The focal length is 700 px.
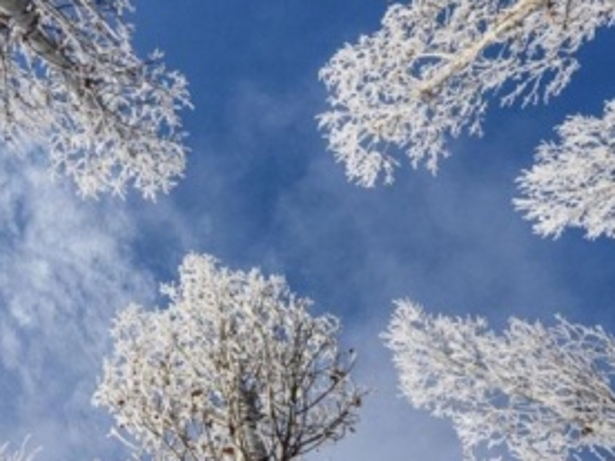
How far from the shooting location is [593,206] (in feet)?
23.4

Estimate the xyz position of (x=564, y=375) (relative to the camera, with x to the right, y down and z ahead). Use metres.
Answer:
(3.07, 1.75, 8.43)

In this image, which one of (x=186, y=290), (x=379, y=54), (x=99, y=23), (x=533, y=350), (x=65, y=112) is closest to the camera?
(x=99, y=23)

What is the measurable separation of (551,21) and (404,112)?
4.58 feet

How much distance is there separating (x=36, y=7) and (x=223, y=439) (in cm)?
329

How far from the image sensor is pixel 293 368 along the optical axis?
5.51 m

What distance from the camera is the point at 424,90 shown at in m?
6.08

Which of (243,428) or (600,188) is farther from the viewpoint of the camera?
(600,188)

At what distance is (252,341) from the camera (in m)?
6.20

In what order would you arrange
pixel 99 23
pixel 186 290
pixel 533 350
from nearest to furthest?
pixel 99 23
pixel 186 290
pixel 533 350

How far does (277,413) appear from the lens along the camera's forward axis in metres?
5.09

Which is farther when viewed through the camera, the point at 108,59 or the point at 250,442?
the point at 250,442

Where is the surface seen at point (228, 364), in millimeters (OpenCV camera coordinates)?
(-678, 1149, 5917)

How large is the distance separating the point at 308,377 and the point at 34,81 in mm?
2923

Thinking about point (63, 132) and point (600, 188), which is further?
point (600, 188)

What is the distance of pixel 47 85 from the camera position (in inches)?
171

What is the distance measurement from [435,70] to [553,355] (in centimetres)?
448

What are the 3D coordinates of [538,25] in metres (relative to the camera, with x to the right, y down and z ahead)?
(1.72, -1.51, 5.45)

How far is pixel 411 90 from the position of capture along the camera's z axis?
613cm

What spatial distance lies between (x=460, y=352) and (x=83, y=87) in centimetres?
758

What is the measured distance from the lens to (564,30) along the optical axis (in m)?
5.37

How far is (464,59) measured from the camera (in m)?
5.75

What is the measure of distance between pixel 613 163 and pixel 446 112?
1.95 meters
